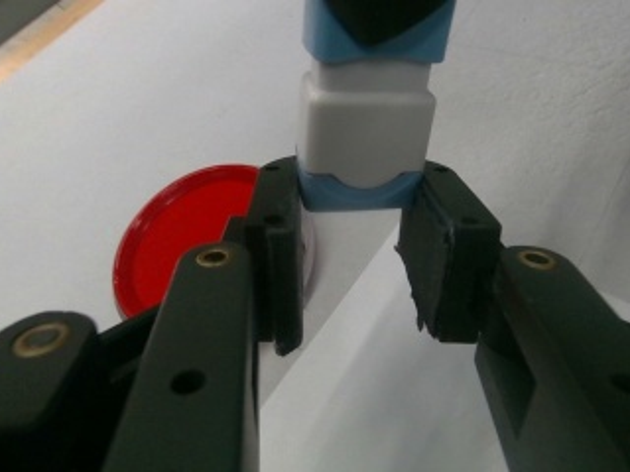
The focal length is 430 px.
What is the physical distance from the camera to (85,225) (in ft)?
0.676

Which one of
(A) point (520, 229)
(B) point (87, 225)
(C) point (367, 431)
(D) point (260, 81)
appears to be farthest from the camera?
(D) point (260, 81)

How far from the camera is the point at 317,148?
9.5 cm

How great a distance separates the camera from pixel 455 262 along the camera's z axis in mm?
84

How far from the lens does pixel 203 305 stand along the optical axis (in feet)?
0.211

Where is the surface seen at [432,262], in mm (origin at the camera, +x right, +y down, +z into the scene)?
(26, 6, 93)

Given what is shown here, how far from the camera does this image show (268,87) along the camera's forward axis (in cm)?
22.5

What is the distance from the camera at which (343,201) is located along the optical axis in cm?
10.4

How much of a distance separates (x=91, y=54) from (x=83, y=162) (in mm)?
115

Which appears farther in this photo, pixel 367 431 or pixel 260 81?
pixel 260 81

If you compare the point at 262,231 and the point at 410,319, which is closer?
the point at 262,231

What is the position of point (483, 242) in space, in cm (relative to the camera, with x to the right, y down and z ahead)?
(3.3, 0.1, 8.3)

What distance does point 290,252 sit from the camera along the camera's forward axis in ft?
0.268

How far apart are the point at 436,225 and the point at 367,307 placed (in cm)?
6.1

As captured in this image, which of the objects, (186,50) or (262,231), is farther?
(186,50)

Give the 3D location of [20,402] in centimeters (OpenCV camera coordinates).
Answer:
(-3.3, 1.8, 4.7)

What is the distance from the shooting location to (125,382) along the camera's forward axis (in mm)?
66

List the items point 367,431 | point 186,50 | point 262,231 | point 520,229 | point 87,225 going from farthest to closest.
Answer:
point 186,50 → point 87,225 → point 520,229 → point 367,431 → point 262,231

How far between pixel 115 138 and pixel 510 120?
0.202 meters

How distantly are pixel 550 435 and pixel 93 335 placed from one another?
67 mm

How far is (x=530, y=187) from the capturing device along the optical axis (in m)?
0.152

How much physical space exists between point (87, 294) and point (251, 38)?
0.172 meters

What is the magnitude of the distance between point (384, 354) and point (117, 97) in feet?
0.745
